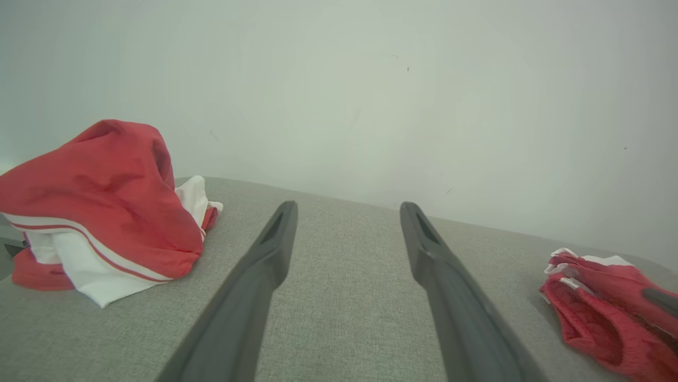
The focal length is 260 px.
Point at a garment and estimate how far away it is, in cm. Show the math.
Pixel: (114, 226)
Edges: (64, 145), (143, 290)
Size in pixels = √((143 − 64)² + (290 − 145)²) = 165 px
Physical size ≈ 13.9 cm
Distance = focal length × physical size / size in pixels = 260 × 13.9 / 165 = 21.9 cm
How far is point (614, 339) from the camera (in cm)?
22.4
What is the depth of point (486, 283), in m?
0.315
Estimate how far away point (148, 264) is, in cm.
21.8
